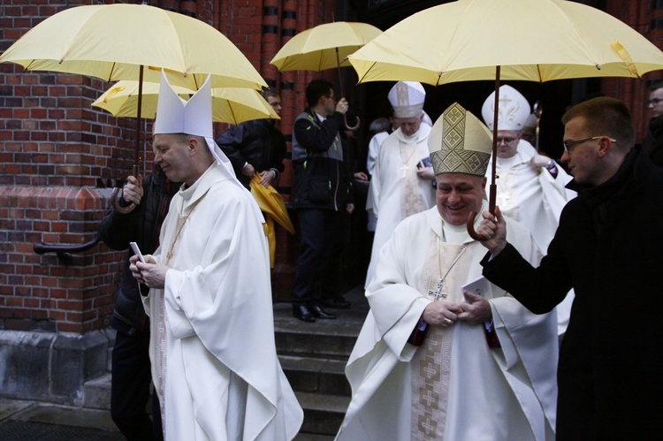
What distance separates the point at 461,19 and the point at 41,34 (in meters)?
1.99

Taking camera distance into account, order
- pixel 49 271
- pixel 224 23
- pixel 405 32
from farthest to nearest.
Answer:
pixel 224 23, pixel 49 271, pixel 405 32

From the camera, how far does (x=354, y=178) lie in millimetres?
7195

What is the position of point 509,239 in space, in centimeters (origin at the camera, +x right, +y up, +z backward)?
(83, -9, -325)

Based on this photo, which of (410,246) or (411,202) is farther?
(411,202)

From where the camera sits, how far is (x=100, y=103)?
4.34 meters

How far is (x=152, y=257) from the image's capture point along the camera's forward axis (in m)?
3.38

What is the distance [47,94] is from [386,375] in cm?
369

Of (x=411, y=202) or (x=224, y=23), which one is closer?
(x=411, y=202)

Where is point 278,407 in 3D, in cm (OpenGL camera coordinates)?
(-25, -89, -331)

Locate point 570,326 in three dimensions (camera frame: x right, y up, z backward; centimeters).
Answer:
(93, -41, -272)

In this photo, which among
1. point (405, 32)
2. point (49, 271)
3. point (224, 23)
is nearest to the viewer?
point (405, 32)

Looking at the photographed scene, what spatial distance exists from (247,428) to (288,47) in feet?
12.1

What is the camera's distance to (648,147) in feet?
14.4

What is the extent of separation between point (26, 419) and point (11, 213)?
5.18 feet

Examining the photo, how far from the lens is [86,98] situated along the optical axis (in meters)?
5.40

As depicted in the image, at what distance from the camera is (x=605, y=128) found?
2.62 meters

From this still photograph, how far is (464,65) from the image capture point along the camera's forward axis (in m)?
2.65

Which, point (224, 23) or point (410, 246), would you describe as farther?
point (224, 23)

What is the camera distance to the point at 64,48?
3.21m

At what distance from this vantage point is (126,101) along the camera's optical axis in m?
4.44

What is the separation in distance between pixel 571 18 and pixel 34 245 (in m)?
4.31

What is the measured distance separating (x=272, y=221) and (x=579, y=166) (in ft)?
13.9
